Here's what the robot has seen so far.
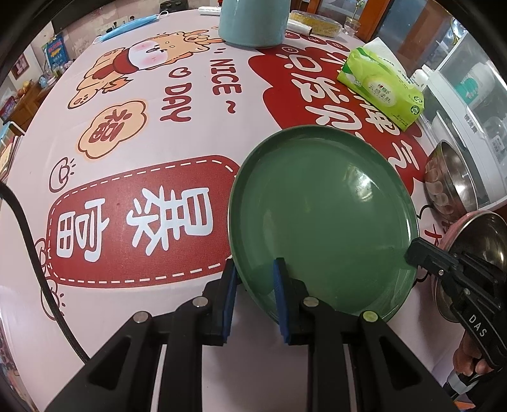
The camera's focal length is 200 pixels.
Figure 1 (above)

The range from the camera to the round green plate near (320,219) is 0.14 meters.
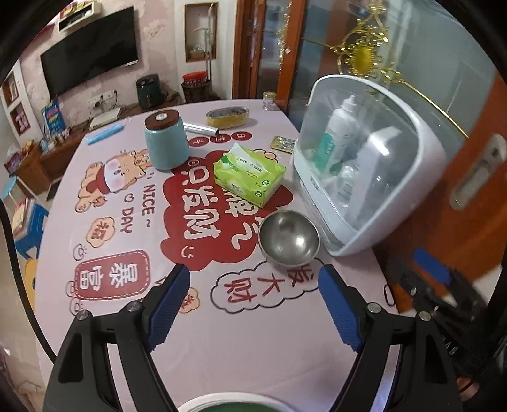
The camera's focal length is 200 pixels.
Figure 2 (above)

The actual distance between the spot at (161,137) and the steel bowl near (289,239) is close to 0.35 meters.
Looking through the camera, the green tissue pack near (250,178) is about 0.40 meters away.
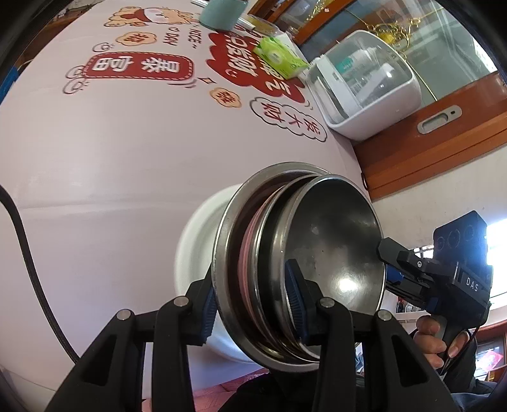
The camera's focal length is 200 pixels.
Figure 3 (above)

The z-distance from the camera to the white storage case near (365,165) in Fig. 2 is 0.23 meters.
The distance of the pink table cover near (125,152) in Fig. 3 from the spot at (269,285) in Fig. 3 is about 0.21 meters.
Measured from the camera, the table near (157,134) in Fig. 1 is 0.16 meters away.
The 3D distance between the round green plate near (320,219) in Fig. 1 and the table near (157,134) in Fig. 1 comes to 0.16 meters.
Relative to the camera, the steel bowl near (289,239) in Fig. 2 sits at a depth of 0.35 meters.
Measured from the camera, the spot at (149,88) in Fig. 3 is 0.23 meters away.
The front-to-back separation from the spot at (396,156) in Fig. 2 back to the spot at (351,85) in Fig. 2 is 0.06 meters.
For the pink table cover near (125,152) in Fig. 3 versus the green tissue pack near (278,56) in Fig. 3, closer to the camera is the pink table cover.
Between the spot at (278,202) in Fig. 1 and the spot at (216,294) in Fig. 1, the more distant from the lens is the spot at (278,202) in Fig. 1.
